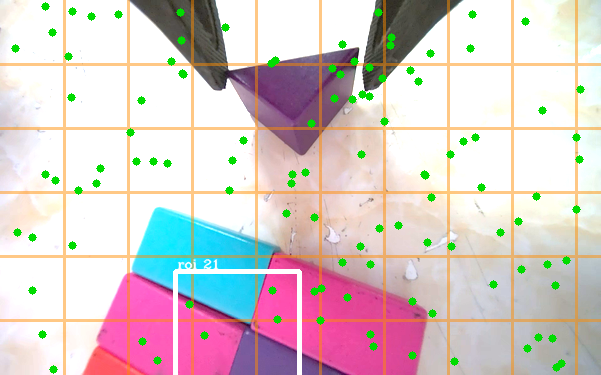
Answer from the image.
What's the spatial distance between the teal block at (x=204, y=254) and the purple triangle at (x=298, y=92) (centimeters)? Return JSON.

{"answer_cm": 7.4}

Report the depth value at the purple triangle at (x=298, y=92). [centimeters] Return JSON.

{"answer_cm": 8.5}

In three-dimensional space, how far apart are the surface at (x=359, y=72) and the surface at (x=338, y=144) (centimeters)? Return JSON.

{"answer_cm": 4.1}

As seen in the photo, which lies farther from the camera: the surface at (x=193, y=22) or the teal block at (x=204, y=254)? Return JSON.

{"answer": "teal block at (x=204, y=254)"}

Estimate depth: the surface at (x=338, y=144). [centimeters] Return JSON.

{"answer_cm": 10.8}

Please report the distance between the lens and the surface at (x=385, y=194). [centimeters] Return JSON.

{"answer_cm": 9.9}

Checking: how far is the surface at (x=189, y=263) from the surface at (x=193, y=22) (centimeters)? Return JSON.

{"answer_cm": 8.4}

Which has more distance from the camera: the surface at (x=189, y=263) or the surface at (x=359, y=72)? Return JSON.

{"answer": "surface at (x=359, y=72)"}

